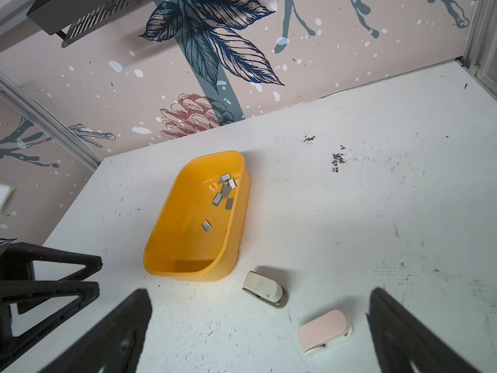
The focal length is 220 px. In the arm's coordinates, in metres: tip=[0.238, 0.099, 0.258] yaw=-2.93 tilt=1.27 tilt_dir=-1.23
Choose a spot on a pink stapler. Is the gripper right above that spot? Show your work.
Pink stapler: at (323, 330)
Where the gripper would land: (334, 366)
Error right in the picture ≈ -0.001 m
Error up in the picture ≈ 0.027 m
Picture right, in the arm's axes = (cos(yaw), sin(yaw)) = (cos(-2.93), sin(-2.93)) = (-0.978, -0.210)
Picture up, in the arm's axes = (-sin(yaw), cos(yaw)) = (0.210, -0.978)
Move = error right × picture right + error up × picture up = -0.001 × (-0.978, -0.210) + 0.027 × (0.210, -0.978) = (0.007, -0.026) m
Goal = tip + move = (0.238, 0.099) + (0.007, -0.026) = (0.245, 0.073) m
Distance to move = √(0.007² + (-0.026)²) = 0.027 m
Lined up (within 0.02 m)? 0.027 ≥ 0.02, so no
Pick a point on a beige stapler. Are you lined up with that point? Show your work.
Beige stapler: at (265, 287)
Where the gripper would land: (334, 366)
Error right in the picture ≈ -0.068 m
Error up in the picture ≈ 0.077 m
Picture right, in the arm's axes = (cos(yaw), sin(yaw)) = (cos(-2.93), sin(-2.93)) = (-0.978, -0.210)
Picture up, in the arm's axes = (-sin(yaw), cos(yaw)) = (0.210, -0.978)
Move = error right × picture right + error up × picture up = -0.068 × (-0.978, -0.210) + 0.077 × (0.210, -0.978) = (0.083, -0.061) m
Goal = tip + move = (0.238, 0.099) + (0.083, -0.061) = (0.321, 0.038) m
Distance to move = √(0.083² + (-0.061)²) = 0.103 m
Lined up (within 0.02 m)? 0.103 ≥ 0.02, so no
